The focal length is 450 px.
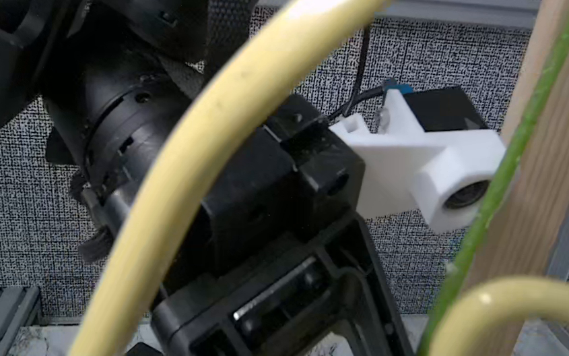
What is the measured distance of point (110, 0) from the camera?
152 mm

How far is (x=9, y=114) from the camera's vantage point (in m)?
0.16

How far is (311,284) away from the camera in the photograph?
0.12m

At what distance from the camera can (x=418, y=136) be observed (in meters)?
0.16

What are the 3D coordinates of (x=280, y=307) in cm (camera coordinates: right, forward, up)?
(-0.1, 12.2, -3.2)

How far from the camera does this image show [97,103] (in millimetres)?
164

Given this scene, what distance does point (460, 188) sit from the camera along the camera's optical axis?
159 millimetres

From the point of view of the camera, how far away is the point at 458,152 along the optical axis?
16.2 cm

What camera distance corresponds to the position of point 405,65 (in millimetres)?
561

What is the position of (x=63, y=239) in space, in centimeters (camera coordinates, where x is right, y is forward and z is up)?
(-29.4, 59.4, -7.5)

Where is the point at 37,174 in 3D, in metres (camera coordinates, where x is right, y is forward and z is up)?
(-0.309, 0.555, 0.005)

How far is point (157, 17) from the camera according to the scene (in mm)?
150

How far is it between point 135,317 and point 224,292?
57 mm

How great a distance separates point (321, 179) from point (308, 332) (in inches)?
1.63
